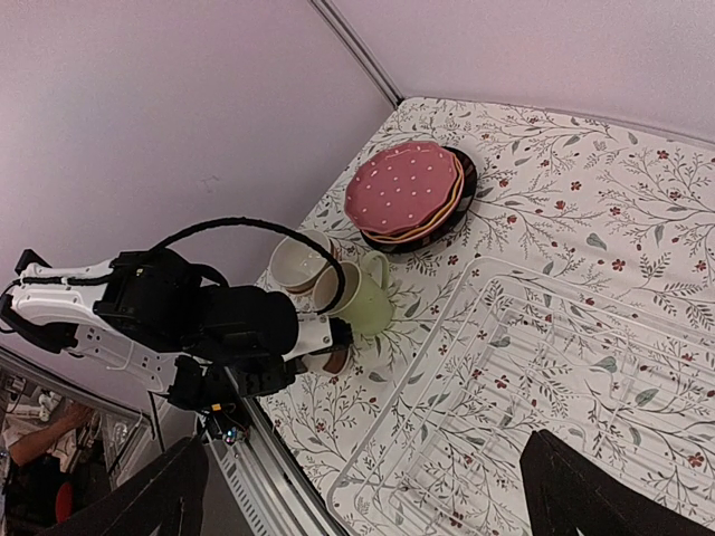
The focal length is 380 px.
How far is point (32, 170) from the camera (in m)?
0.503
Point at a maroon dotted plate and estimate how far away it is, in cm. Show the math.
Pixel: (400, 187)
Opposite edges: (346, 209), (453, 168)
Apparent size = sqrt((453 - 346)**2 + (209 - 168)**2) = 115 px
Physical size ~ 19.1 cm
Depth = focal length * physical size / apparent size = 380 * 19.1 / 115 = 63.1 cm
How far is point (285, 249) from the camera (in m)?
0.663
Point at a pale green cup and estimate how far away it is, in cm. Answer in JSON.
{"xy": [363, 306], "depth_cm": 49.3}
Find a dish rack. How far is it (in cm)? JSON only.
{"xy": [527, 352], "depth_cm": 40.7}
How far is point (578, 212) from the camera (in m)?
0.451
